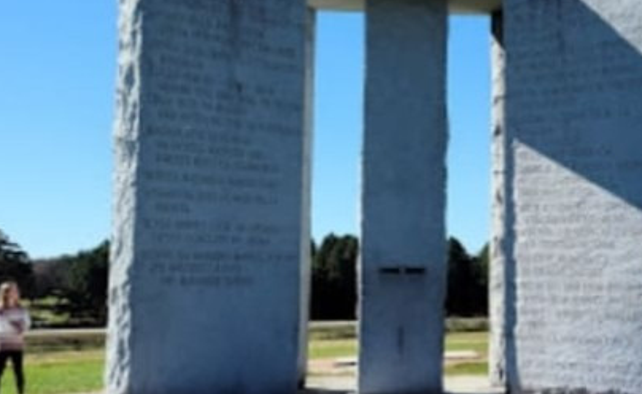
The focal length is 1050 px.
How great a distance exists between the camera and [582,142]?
12.6 metres

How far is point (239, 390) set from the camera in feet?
40.4

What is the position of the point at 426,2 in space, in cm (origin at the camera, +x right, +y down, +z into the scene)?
(143, -264, 1413)

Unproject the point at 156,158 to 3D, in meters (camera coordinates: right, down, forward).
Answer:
(-1.80, -0.43, 11.71)

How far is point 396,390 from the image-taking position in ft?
44.6

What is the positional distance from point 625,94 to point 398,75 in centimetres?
316

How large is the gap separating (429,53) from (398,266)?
289 centimetres

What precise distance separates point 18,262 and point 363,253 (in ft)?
109

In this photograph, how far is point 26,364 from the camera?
2127 cm

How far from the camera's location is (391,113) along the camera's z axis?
45.9 feet

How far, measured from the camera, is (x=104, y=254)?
145 ft

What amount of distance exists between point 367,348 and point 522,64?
13.7ft

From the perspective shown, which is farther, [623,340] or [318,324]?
[318,324]

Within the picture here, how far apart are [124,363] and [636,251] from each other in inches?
231

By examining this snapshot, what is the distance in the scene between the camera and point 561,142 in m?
12.8

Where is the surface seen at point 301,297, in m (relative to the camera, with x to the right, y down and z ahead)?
(-0.26, 1.35, 14.25)

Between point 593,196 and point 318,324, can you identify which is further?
point 318,324

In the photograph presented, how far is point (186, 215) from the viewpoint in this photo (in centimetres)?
1189

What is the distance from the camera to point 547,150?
12960 mm

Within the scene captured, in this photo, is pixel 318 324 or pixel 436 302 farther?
pixel 318 324

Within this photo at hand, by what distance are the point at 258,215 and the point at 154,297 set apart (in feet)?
5.32
